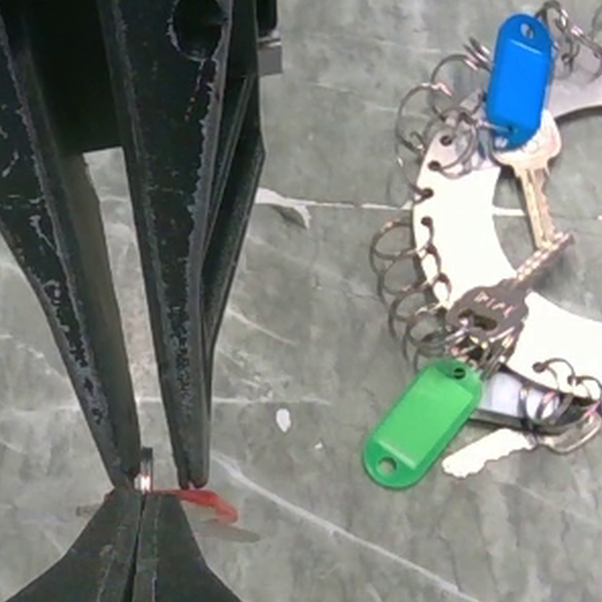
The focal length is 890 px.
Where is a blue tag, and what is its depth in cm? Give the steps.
Location: (521, 76)
Edges: (510, 146), (529, 15)
Apparent span = √((529 − 510)² + (146 − 15)²) = 132 px
True span ≈ 5.0 cm
Distance from the camera = focal length × true span ÷ apparent span = 890 × 5.0 ÷ 132 = 33.7 cm
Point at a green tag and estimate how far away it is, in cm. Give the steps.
Location: (426, 422)
Edges: (377, 481), (468, 364)
Apparent span = √((468 − 377)² + (481 − 364)²) = 148 px
True span ≈ 5.0 cm
Distance from the camera = focal length × true span ÷ apparent span = 890 × 5.0 ÷ 148 = 30.1 cm
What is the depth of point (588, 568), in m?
0.279
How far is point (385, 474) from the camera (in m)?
0.298
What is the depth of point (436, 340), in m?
0.306
